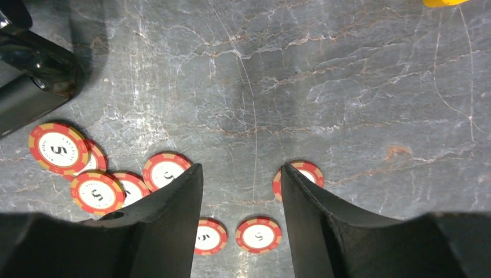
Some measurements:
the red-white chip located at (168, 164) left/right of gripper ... left
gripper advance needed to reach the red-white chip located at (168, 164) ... 2 cm
